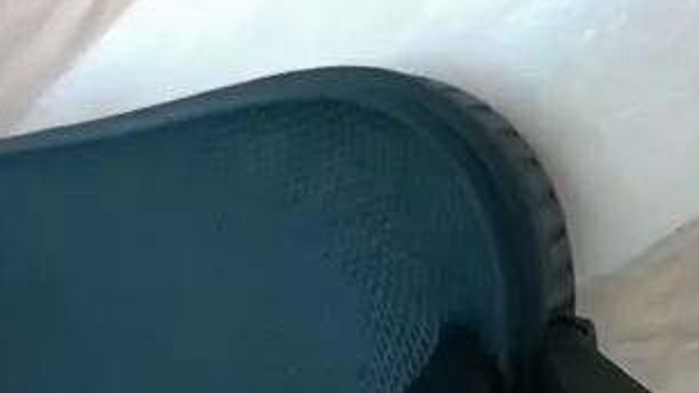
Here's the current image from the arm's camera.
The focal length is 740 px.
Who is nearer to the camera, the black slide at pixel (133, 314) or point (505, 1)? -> Point (505, 1) is nearer.
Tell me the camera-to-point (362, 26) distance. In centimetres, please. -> Roughly 12.5 centimetres.
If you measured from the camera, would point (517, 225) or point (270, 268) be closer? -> point (517, 225)
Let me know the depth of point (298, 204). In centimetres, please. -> Roughly 12.8 centimetres.
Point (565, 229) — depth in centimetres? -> Around 11.7 centimetres.
